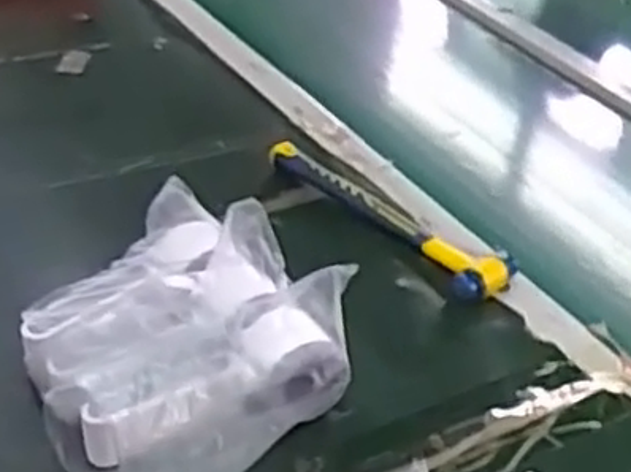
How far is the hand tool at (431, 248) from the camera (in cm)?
82.3
